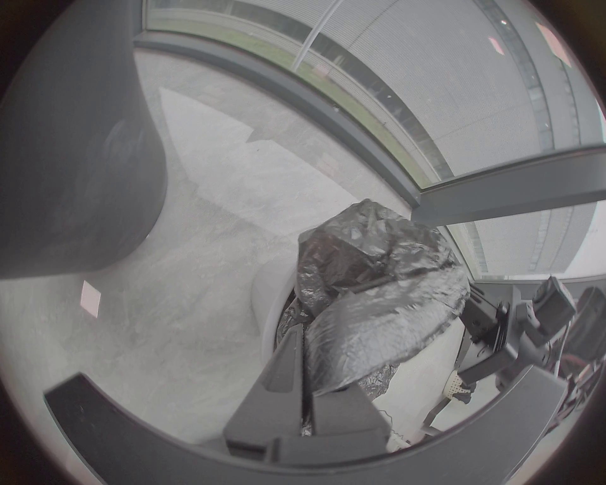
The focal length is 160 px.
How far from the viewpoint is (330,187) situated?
0.44 metres

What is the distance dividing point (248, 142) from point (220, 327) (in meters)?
0.42

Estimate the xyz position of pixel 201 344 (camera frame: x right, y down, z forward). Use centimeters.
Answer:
(-21.7, 21.6, 28.1)

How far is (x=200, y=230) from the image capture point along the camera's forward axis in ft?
0.98

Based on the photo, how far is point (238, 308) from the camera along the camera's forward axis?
323 millimetres

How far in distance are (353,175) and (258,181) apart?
0.974 ft

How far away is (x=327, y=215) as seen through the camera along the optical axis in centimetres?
42.8

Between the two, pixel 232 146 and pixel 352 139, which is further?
pixel 352 139

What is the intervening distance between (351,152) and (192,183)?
1.537 ft

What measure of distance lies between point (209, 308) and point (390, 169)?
0.68 metres

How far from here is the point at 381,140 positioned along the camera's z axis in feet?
1.65

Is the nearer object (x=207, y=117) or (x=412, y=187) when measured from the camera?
(x=207, y=117)

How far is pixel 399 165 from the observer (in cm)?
54.5

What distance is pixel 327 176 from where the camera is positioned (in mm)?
434

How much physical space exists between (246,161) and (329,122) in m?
0.29

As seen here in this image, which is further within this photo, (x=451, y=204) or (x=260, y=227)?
(x=451, y=204)

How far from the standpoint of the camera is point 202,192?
301mm

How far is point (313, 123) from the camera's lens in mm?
427

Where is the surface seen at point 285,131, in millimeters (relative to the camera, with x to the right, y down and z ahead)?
(-48, -297, 383)

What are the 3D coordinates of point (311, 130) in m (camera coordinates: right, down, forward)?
(0.025, -0.327, 0.421)

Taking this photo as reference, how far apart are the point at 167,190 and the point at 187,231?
99 mm
